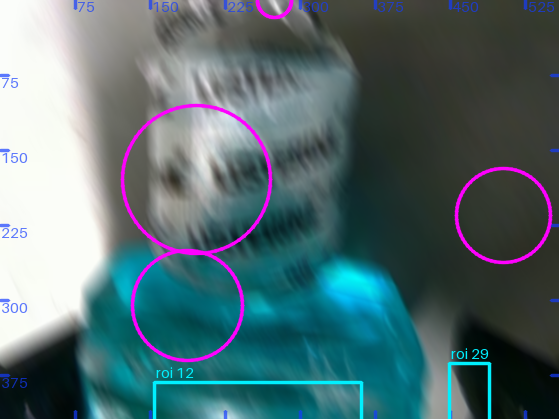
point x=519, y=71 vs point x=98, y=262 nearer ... point x=519, y=71
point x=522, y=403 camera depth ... 7.0 centimetres
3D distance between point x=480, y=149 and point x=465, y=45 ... 2.3 centimetres
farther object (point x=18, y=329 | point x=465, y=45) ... point x=18, y=329
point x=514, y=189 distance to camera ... 8.9 centimetres
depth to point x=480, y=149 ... 8.7 centimetres
